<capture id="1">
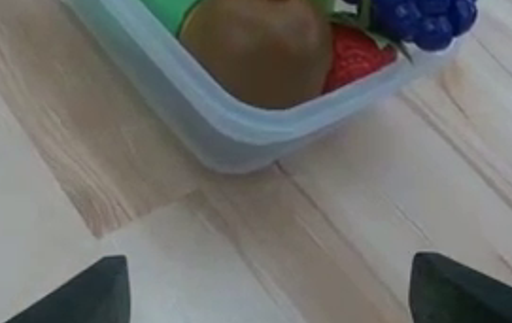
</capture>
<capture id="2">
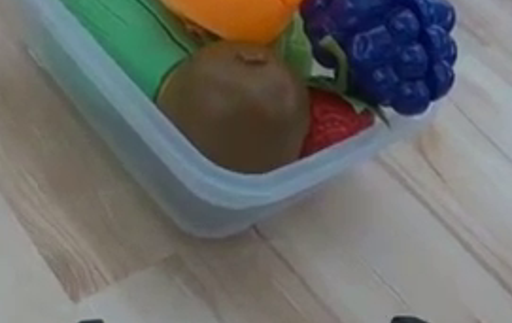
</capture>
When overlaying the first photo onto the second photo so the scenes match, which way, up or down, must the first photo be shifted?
down
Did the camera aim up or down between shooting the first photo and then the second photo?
up
